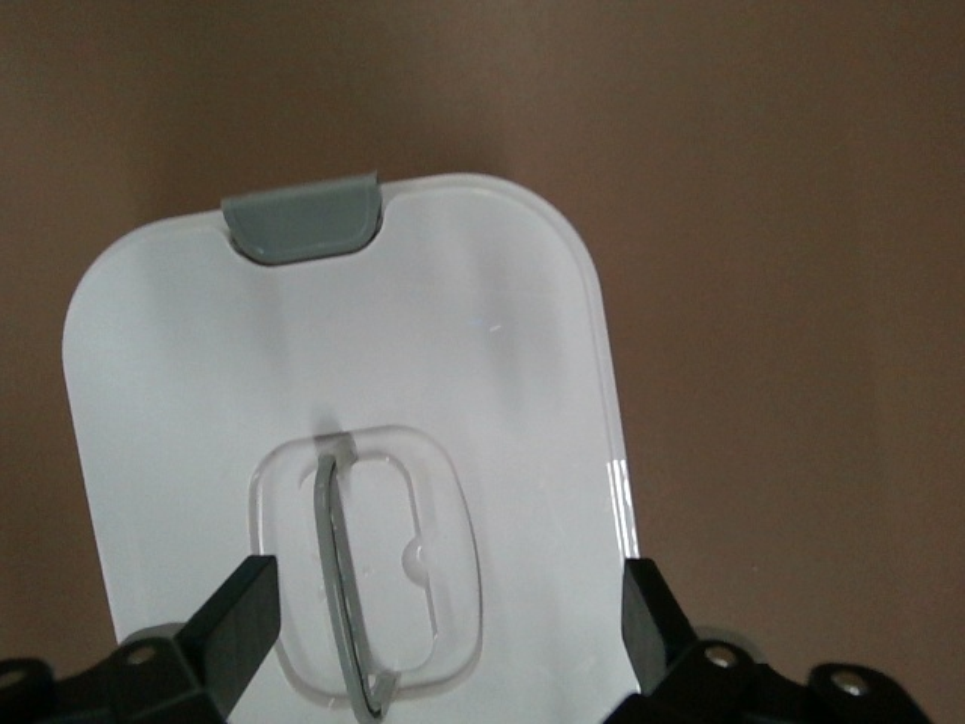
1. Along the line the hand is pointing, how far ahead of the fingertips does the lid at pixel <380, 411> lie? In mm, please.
87 mm
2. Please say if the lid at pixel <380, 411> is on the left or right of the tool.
left
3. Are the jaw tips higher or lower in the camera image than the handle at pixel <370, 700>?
higher
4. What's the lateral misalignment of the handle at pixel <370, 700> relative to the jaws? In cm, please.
4.2 cm left
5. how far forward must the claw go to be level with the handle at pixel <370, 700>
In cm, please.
8.4 cm
